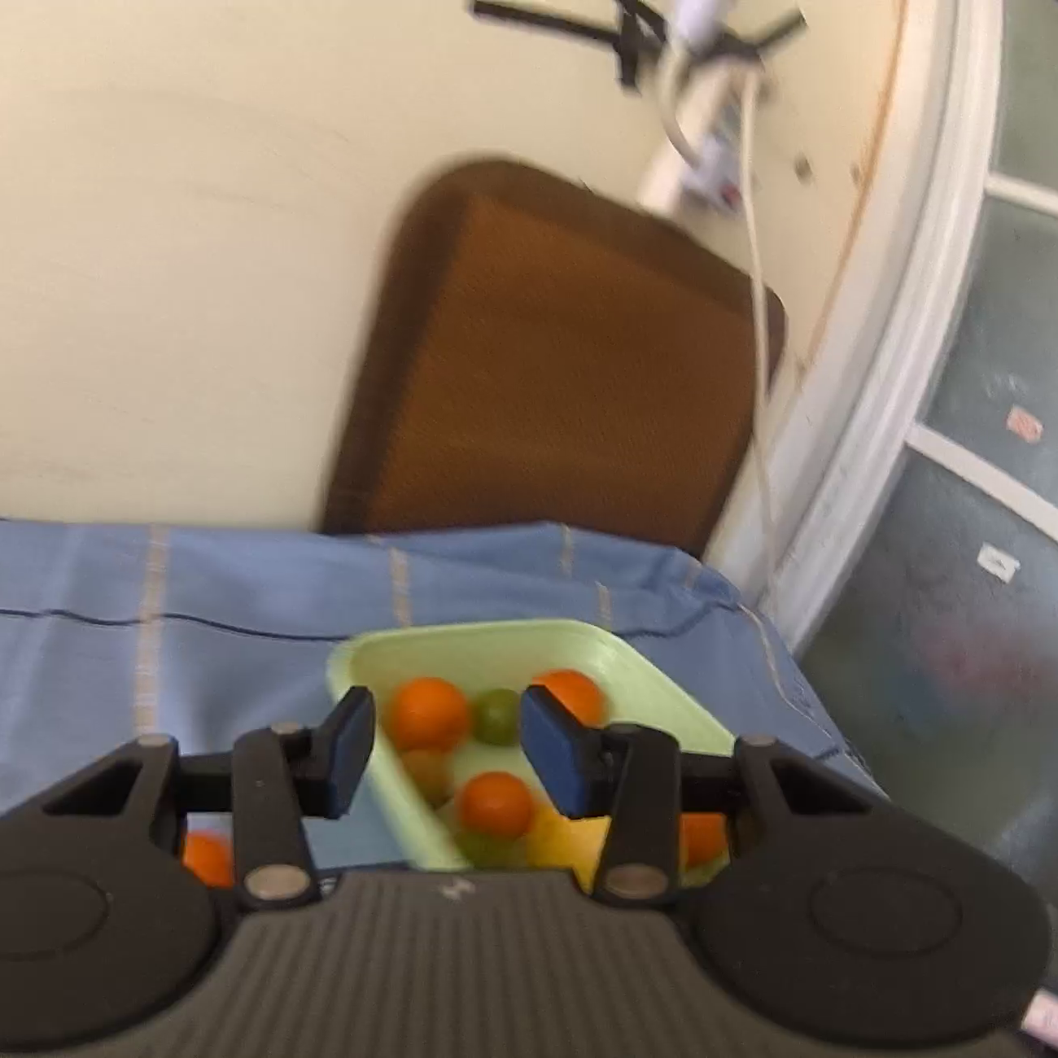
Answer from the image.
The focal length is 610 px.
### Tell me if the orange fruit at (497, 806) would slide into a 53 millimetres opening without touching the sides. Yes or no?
yes

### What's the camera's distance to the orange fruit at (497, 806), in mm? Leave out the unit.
233

